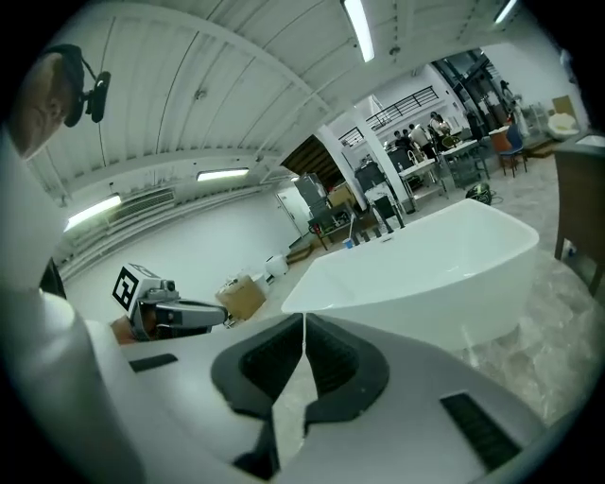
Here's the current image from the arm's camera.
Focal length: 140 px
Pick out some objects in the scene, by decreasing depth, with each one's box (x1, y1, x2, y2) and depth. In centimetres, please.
cardboard box: [328, 182, 356, 207], 300.2 cm
cardboard box: [216, 276, 266, 320], 238.4 cm
white table: [399, 159, 447, 210], 193.3 cm

